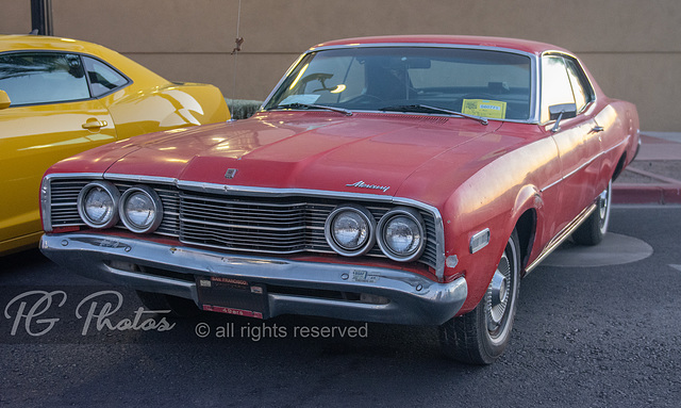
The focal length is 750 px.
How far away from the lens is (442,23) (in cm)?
1249

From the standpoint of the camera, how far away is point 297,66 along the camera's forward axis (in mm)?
4824

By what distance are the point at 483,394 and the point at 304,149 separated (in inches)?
51.2

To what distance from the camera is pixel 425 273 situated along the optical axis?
9.32 feet

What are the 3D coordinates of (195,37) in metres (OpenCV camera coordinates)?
(-2.52, -2.88, 13.01)

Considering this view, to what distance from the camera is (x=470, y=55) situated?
433 centimetres

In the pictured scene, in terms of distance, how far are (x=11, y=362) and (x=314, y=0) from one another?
1017cm

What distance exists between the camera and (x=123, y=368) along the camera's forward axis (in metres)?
3.45

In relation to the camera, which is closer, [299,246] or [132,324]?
[299,246]

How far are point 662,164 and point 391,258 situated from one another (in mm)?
7530

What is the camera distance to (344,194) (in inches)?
113

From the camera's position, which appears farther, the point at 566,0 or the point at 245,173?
the point at 566,0

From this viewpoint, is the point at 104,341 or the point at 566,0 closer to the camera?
the point at 104,341

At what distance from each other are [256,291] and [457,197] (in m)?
0.88

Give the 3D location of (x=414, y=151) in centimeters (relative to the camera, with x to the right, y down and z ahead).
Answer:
(32, -23, 327)

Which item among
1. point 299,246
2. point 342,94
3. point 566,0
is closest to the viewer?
point 299,246

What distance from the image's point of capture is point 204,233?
3.14 meters

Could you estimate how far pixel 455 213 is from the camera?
110 inches

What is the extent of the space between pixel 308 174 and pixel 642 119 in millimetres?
10990

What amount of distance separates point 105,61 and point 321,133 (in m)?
2.69

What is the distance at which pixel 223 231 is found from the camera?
309 cm

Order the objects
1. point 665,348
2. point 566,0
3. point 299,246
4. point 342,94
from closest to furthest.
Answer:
point 299,246 → point 665,348 → point 342,94 → point 566,0

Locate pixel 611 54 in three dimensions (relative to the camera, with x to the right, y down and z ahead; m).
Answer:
(4.48, -2.46, 12.41)
